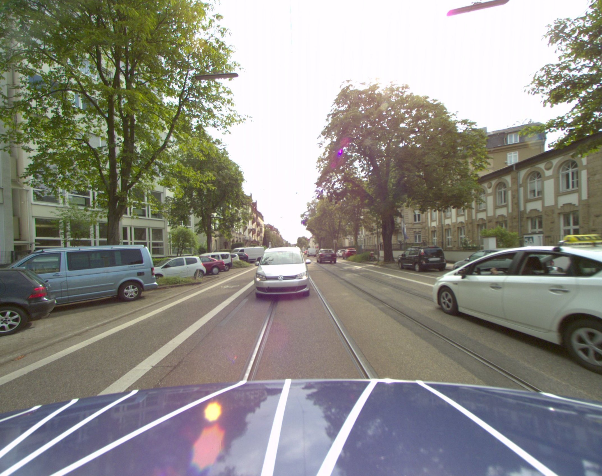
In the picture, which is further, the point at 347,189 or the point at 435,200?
the point at 347,189

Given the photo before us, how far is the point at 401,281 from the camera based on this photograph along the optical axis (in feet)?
41.3

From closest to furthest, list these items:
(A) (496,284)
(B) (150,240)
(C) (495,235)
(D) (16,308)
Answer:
(A) (496,284), (D) (16,308), (C) (495,235), (B) (150,240)

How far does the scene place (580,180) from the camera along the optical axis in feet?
58.5

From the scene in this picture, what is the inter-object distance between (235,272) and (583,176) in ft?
80.0

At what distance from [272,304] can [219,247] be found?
39.1 metres

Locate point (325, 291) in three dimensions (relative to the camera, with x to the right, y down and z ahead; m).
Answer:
(0.95, 2.10, 9.98)

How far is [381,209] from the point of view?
2197cm

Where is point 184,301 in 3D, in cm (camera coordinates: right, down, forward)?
(-417, 229, 881)

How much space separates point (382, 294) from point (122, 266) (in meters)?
9.00

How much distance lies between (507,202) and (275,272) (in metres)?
25.4

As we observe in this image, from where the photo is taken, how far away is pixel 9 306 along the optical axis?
502 cm

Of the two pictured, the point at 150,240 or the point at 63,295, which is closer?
the point at 63,295

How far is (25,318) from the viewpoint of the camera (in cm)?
535

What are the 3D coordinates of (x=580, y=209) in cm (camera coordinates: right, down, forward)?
(1821, -179, 1779)

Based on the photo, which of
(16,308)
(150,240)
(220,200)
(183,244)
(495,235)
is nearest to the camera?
(16,308)

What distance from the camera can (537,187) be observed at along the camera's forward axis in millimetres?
20983

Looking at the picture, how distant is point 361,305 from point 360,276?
8.22 meters

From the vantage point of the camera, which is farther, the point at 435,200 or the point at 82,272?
the point at 435,200

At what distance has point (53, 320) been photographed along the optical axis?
6.75m

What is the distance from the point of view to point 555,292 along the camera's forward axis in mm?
3794

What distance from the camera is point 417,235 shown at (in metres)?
46.3

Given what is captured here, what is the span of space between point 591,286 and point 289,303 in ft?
20.3
